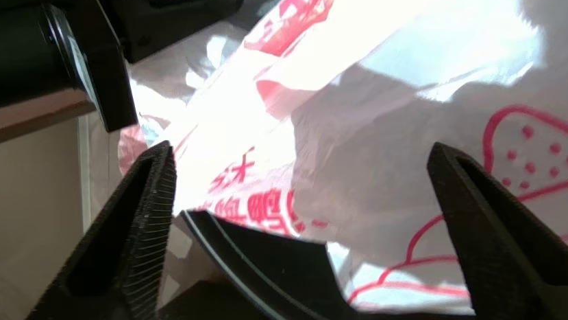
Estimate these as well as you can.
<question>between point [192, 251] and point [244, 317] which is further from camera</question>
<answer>point [192, 251]</answer>
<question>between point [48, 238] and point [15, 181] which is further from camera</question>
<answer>point [48, 238]</answer>
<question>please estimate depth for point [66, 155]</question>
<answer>around 0.807 m</answer>
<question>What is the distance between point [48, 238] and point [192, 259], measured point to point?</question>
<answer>around 0.322 m</answer>
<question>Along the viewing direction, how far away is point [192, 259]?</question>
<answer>around 0.776 m</answer>
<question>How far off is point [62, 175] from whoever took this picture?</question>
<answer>around 0.823 m</answer>
